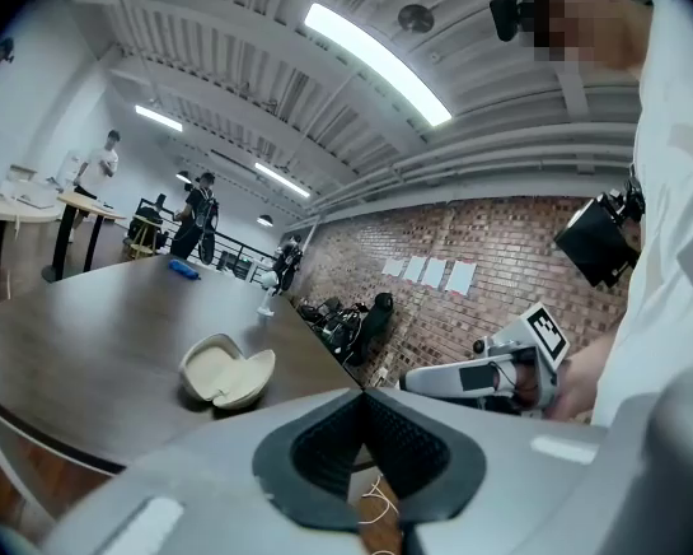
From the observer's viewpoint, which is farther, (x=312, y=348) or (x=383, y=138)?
(x=383, y=138)

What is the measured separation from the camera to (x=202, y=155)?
423.9 centimetres

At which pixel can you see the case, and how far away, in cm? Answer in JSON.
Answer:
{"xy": [226, 373], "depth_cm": 28.6}

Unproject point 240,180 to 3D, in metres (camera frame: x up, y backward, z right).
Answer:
(2.739, -4.754, -2.953)

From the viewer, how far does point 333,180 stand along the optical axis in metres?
3.200

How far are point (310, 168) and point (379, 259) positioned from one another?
2.612 metres

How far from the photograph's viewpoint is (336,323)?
1.720 metres

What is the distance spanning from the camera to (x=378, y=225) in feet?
9.281

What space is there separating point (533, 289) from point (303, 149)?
3375 mm

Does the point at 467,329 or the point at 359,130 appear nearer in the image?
the point at 467,329

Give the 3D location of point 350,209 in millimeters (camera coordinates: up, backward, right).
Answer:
(1442, -3956, 75)

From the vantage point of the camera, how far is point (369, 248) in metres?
2.782

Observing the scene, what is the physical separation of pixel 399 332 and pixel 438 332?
0.401 meters

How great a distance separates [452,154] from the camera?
5.648 feet

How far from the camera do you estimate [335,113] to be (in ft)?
6.859

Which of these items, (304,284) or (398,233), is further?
(304,284)

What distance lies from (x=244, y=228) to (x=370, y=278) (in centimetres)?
457.4

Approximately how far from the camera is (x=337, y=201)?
3.932m
